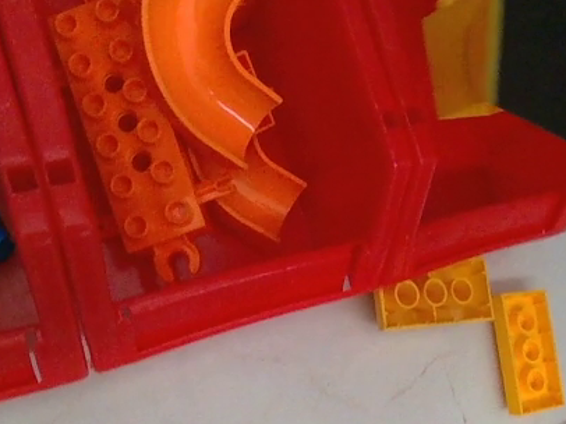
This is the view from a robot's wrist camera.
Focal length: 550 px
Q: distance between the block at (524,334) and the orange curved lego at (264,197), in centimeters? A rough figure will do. 16 centimeters
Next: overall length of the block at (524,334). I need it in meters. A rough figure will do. 0.06 meters
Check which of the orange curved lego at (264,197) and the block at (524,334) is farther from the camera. the block
